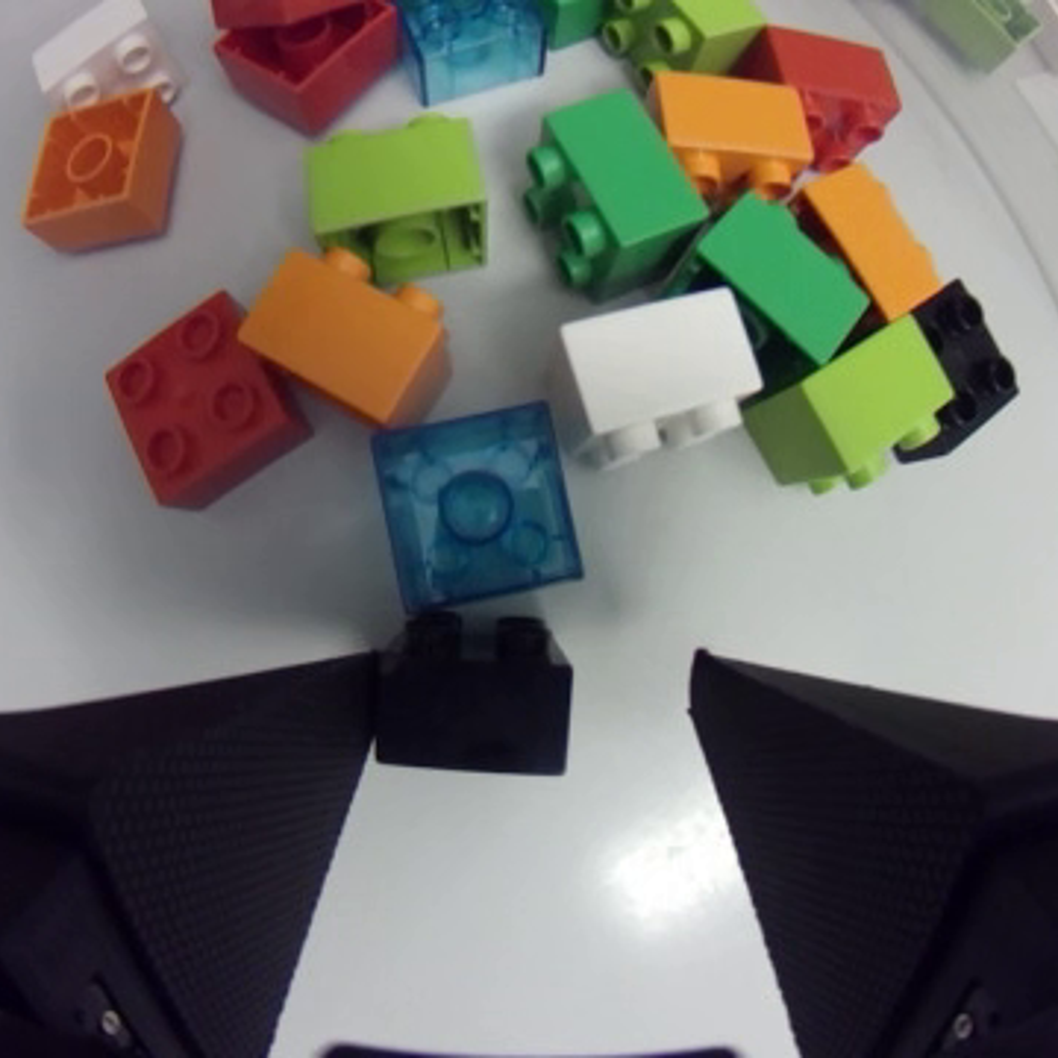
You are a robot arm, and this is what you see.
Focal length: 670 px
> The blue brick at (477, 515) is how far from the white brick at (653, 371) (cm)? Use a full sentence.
The distance separating the white brick at (653, 371) and the blue brick at (477, 515) is roughly 3.9 cm.
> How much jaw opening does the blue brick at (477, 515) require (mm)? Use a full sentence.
The blue brick at (477, 515) is approximately 31 mm in width.
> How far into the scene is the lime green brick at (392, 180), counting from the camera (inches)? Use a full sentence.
The camera is separated from the lime green brick at (392, 180) by 4.2 in.
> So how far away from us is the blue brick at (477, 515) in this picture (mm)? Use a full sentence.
The blue brick at (477, 515) appears at a camera distance of 115 mm.
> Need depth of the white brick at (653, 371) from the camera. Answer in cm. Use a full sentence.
The white brick at (653, 371) appears at a camera distance of 10.9 cm.
